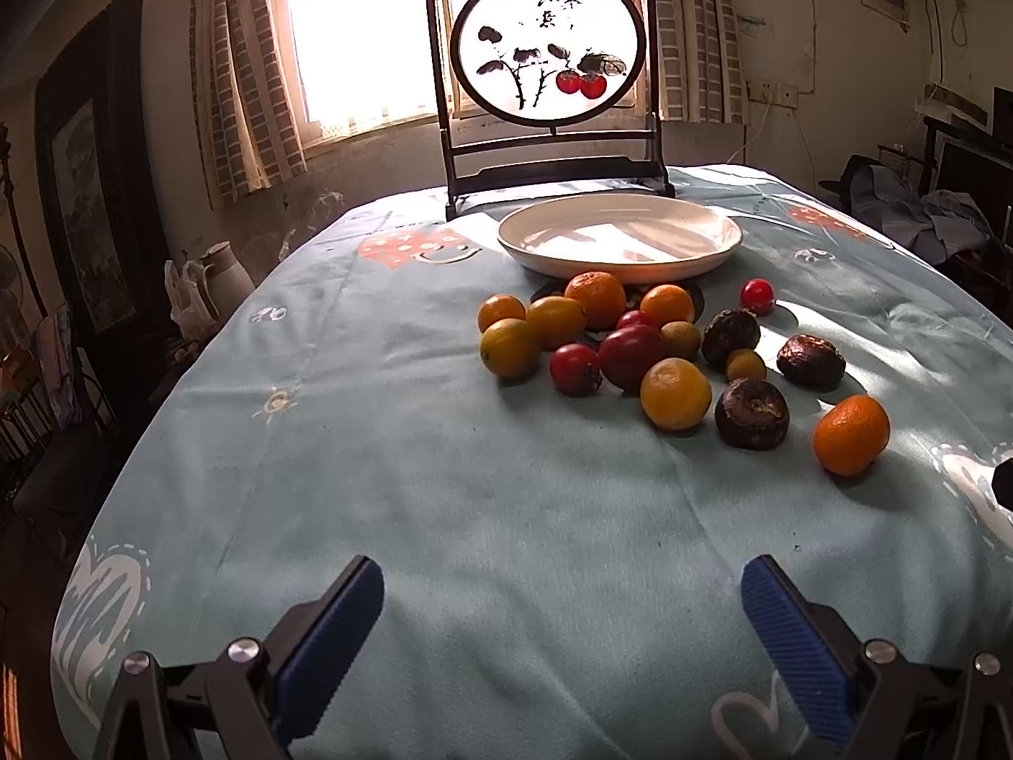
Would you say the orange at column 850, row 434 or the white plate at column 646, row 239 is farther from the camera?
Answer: the white plate
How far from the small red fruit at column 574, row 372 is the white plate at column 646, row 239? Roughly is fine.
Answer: 0.28 meters
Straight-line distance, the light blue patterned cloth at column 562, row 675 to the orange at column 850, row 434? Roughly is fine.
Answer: 0.17 meters
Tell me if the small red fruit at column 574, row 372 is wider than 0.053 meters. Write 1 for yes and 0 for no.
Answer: 0
